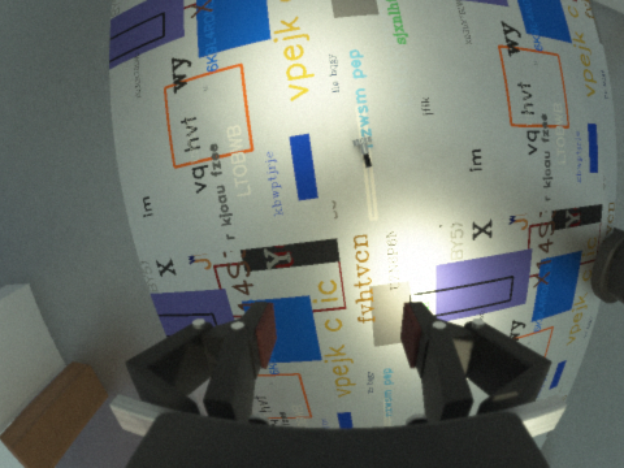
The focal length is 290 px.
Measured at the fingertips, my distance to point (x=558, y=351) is 34.6 cm.
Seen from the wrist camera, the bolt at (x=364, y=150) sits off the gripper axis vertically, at 7.5 cm up.
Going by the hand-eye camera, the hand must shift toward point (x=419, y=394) down.
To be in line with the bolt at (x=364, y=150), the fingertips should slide 1.9 cm to the right.
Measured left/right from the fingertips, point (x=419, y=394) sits 9.4 cm to the right.
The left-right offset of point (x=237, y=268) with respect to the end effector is 8.9 cm to the left.
